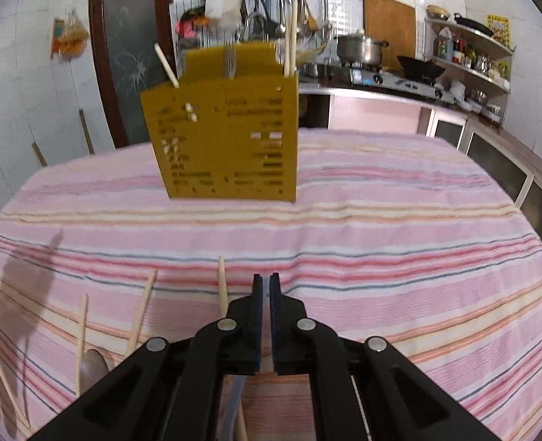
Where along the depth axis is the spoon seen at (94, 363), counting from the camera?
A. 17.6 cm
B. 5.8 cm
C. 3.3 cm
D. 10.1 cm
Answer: D
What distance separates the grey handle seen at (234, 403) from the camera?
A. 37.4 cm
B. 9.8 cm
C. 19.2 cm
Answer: B
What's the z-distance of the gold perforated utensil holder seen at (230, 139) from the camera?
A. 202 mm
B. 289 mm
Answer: A
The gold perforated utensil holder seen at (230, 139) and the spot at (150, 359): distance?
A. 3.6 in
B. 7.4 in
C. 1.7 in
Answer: B
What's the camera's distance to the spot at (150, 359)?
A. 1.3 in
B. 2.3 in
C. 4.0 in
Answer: B
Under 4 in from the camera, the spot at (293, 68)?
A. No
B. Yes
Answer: A
